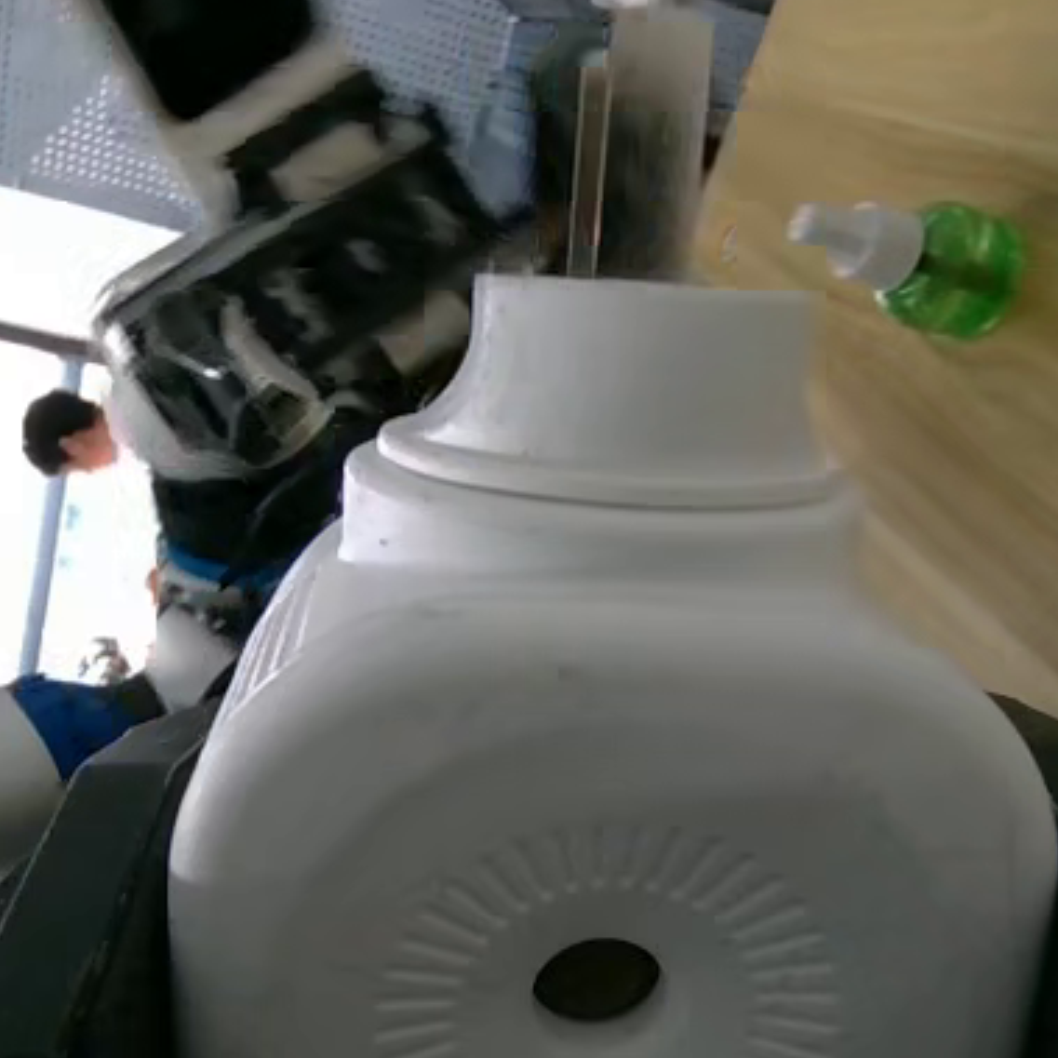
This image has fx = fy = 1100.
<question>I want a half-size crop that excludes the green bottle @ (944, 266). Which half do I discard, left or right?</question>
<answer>Right.</answer>
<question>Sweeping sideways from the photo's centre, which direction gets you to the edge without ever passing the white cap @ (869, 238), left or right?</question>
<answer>Left.</answer>
